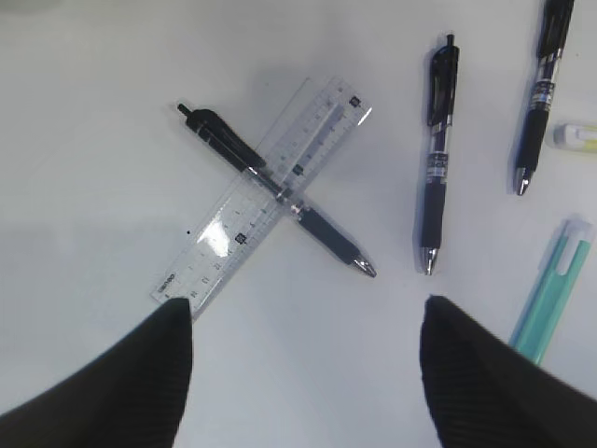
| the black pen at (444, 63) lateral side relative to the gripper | right |
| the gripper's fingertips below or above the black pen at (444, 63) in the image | below |
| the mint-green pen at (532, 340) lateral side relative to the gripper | right |
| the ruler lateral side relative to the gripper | left |
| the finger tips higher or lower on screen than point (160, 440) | higher |
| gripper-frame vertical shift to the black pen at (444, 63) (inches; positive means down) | -2.2 |
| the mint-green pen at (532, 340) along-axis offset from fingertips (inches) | 4.9 |
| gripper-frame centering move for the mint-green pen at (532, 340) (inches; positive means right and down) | 5.2, 3.8 |
